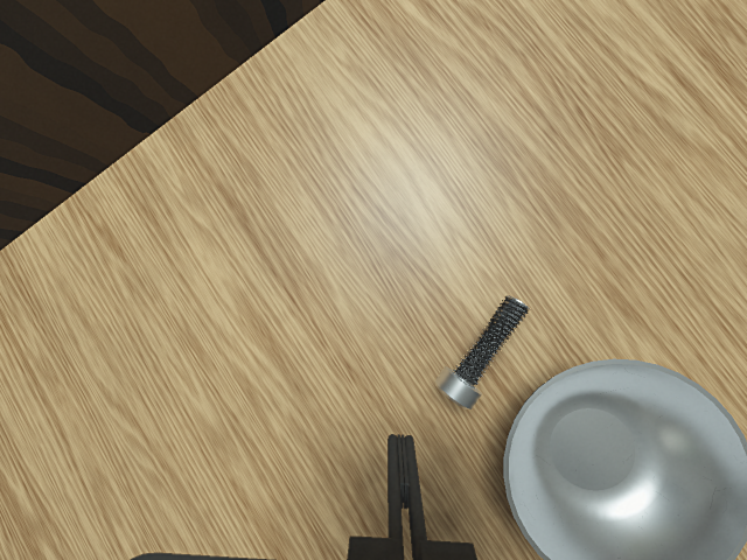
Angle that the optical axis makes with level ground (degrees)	83
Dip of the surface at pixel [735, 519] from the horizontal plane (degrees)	70
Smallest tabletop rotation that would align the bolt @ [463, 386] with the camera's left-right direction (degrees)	55
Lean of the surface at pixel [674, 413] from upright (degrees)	40
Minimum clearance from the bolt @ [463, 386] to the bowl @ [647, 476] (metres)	0.024
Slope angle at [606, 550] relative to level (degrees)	52
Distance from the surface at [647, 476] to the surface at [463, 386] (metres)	0.144
